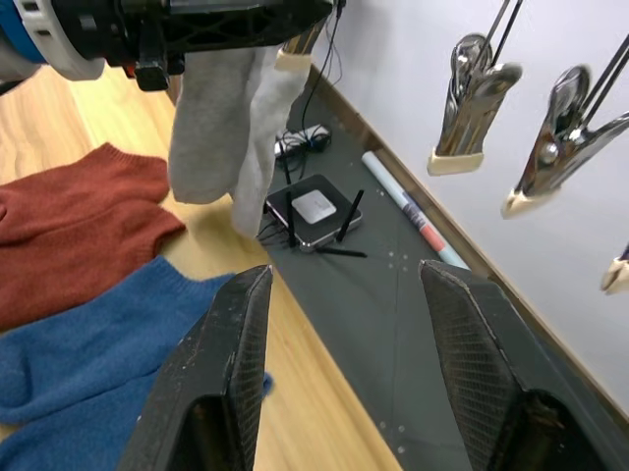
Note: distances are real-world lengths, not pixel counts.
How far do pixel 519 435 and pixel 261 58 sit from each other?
251 millimetres

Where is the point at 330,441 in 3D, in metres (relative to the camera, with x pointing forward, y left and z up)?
(0.268, -0.011, -0.147)

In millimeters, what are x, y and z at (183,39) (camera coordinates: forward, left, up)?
(176, 61, 90)

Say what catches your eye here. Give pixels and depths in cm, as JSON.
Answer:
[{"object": "small black router", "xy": [312, 212], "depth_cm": 119.2}]

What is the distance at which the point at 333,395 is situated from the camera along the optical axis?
28.7 centimetres

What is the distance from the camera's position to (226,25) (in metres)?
0.17

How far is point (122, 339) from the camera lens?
28.4cm

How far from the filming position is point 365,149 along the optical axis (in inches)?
58.15

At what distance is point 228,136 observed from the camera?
29.0 centimetres

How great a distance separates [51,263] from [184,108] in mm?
177

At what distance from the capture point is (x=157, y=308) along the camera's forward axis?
302mm

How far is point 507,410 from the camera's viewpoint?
0.195 feet

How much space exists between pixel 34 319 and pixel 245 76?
9.41 inches

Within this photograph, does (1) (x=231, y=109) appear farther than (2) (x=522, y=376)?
Yes

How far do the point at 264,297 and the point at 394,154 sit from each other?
1.29 m

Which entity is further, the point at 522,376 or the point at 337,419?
the point at 337,419

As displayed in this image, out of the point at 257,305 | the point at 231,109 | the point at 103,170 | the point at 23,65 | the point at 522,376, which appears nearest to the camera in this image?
the point at 522,376

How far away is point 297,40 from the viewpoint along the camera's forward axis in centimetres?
21.3
